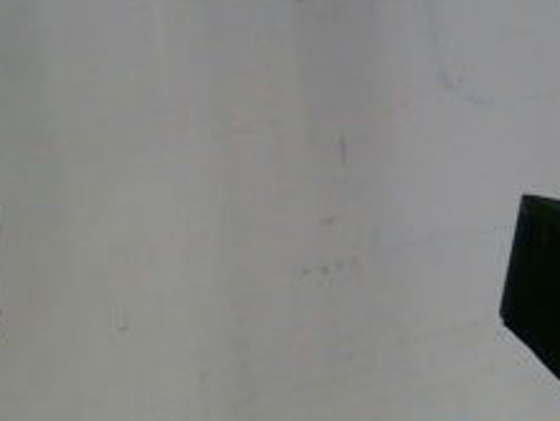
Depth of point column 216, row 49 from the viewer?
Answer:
about 0.297 meters
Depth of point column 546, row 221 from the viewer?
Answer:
about 0.094 meters
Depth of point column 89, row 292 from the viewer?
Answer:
about 0.292 meters
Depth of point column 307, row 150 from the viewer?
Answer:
about 0.312 meters
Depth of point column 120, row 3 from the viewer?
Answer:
about 0.283 meters
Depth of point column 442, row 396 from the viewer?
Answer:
about 0.341 meters
